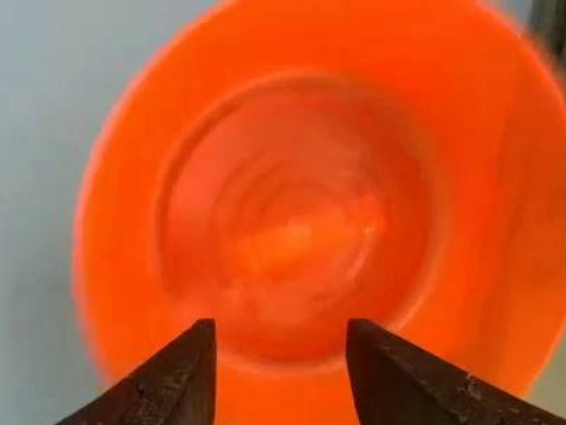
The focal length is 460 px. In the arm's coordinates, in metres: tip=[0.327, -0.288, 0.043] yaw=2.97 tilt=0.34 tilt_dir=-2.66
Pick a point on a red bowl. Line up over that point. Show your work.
Red bowl: pixel (329, 243)
Where the gripper would land: (245, 308)
Offset right in the image ≈ 0.026 m
Offset up in the image ≈ 0.020 m
Image right, in the arm's axes = (cos(yaw), sin(yaw)) = (cos(2.97), sin(2.97)) = (-0.985, 0.171)
Image up, in the arm's axes = (-sin(yaw), cos(yaw)) = (-0.171, -0.985)
Move = offset right * image right + offset up * image up = 0.026 * (-0.985, 0.171) + 0.020 * (-0.171, -0.985) = (-0.029, -0.015) m
New position = tip + move = (0.327, -0.288) + (-0.029, -0.015) = (0.298, -0.303) m
Length of the move = sqrt((-0.029)^2 + (-0.015)^2) = 0.033 m
Already lined up (within 0.02 m)? 0.033 >= 0.02, so no
